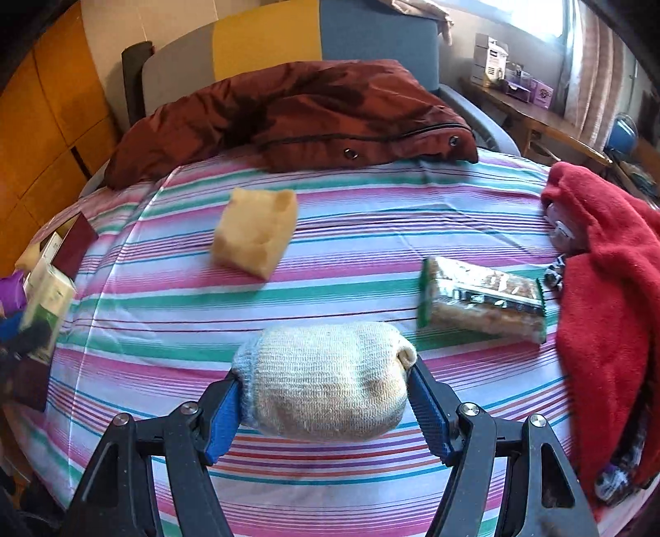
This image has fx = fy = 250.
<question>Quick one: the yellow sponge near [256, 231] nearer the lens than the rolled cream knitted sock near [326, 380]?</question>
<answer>Nope.</answer>
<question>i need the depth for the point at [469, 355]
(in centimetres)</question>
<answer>14.1 centimetres.</answer>
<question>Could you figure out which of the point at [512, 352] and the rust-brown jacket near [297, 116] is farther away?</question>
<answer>The rust-brown jacket near [297, 116].</answer>
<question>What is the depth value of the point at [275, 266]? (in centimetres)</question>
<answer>18.7 centimetres.</answer>
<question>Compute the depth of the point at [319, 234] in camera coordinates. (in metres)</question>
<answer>0.205 metres.</answer>
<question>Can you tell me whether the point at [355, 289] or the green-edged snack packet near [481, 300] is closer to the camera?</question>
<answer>The green-edged snack packet near [481, 300].</answer>
